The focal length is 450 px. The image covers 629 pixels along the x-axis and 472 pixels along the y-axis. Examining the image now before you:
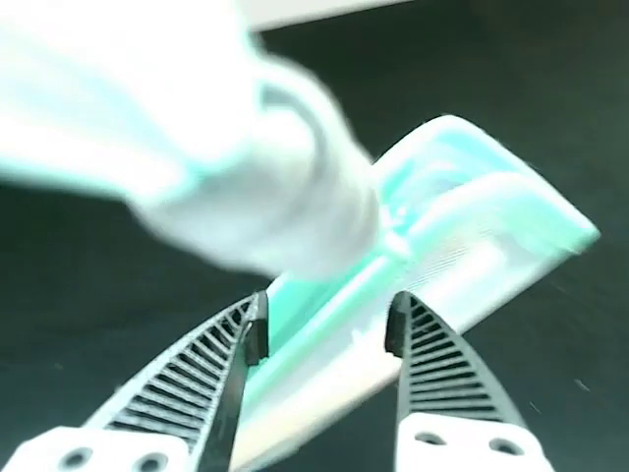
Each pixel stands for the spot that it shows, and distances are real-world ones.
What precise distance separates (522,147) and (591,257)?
0.329 ft

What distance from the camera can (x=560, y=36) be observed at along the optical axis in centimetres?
37.5

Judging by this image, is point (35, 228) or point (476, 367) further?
point (35, 228)

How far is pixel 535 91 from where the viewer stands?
1.181 feet

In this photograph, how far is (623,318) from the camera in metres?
0.257

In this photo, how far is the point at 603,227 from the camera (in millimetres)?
284

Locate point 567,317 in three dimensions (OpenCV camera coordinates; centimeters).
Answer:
(15.9, 5.2, 27.1)

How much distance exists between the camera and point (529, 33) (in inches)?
15.47

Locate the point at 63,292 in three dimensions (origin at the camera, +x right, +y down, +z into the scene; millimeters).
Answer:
(-213, 55, 399)

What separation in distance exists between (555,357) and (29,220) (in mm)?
449

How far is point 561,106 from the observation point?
1.121 ft

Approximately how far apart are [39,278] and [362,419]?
308 mm

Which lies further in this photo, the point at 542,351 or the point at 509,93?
the point at 509,93

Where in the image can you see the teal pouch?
(463, 226)

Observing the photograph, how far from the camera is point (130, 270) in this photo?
396 millimetres

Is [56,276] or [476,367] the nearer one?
[476,367]

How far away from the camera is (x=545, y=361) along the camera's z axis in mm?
266

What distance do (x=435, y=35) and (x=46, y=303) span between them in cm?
44.5
